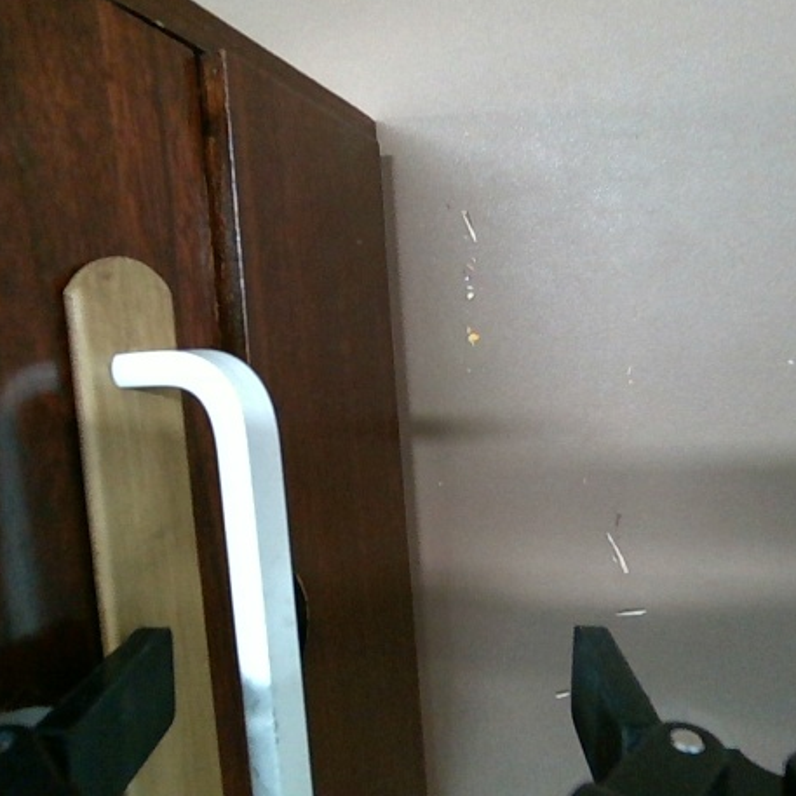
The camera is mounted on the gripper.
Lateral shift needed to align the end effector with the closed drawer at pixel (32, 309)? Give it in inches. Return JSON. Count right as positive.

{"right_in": -2.5}

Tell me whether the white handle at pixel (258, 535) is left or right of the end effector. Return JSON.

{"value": "left"}

